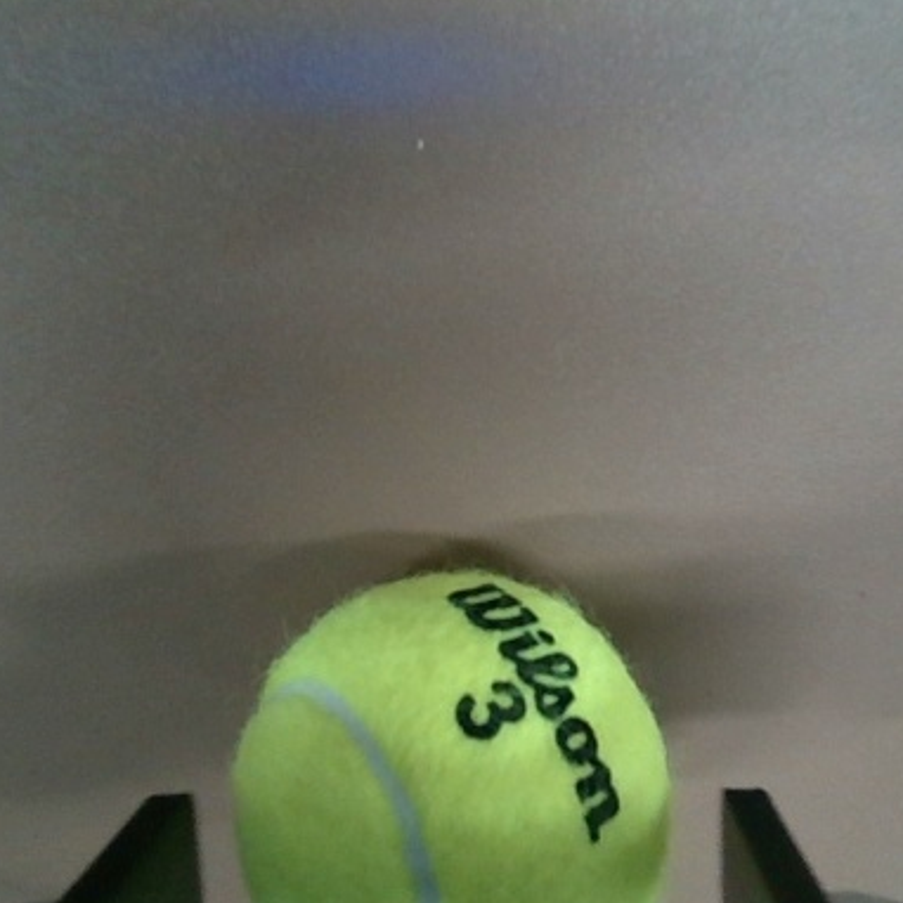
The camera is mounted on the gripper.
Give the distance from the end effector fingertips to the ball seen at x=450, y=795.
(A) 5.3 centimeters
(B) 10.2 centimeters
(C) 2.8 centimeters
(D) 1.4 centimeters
(A) 5.3 centimeters
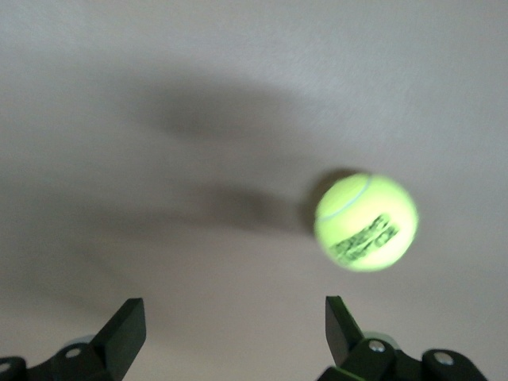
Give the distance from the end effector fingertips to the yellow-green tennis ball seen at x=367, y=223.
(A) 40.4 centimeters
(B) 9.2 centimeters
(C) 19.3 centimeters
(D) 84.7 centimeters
(B) 9.2 centimeters
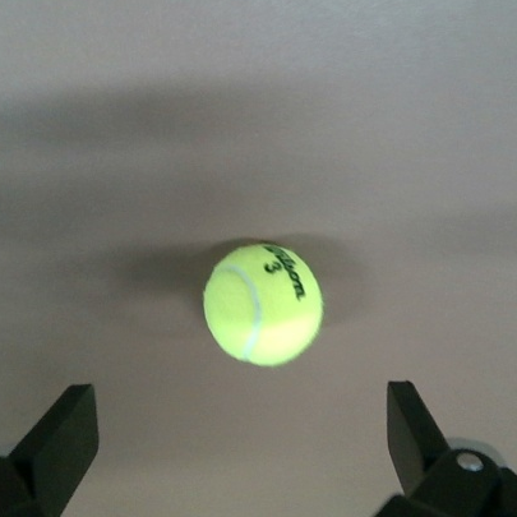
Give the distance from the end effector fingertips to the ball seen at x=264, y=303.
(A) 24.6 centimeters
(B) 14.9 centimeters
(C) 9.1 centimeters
(C) 9.1 centimeters
